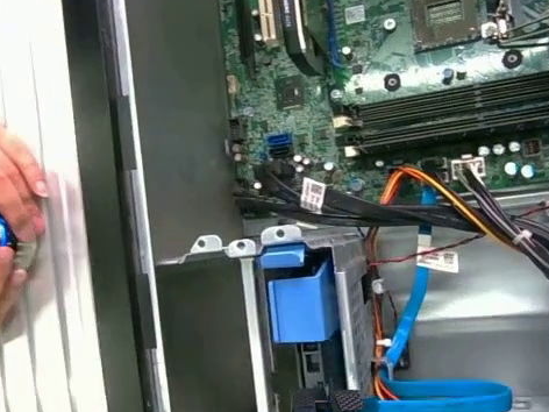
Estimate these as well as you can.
distance from camera to point <144, 158>?

20.4 centimeters

Estimate the camera's range to point <62, 173>.

42.7 centimeters

Tell me which of point <18, 112> and point <540, 238> sits nearer to the lens.

point <540, 238>

farther from camera: point <70, 347> or point <456, 400>?

point <70, 347>

How far is it from point <18, 112> over to point <62, 173>?

7.9 centimeters

what depth is point <270, 302> at

19.0 centimeters

